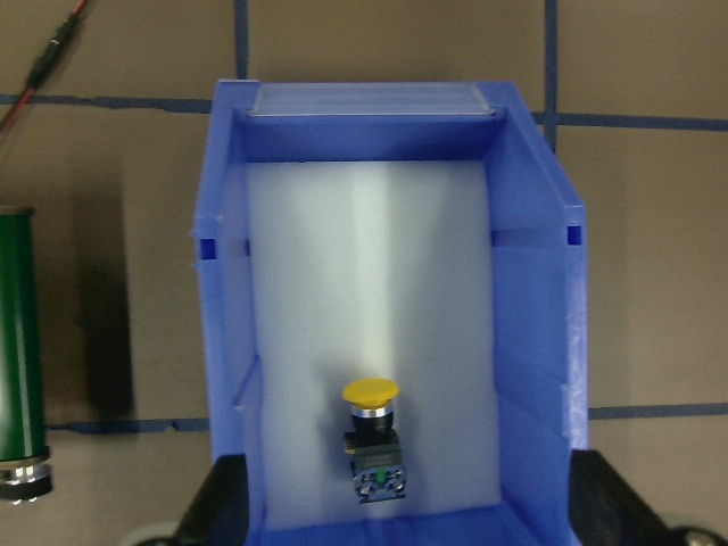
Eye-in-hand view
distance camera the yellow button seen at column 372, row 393 35.8 centimeters
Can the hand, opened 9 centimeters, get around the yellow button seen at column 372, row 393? yes
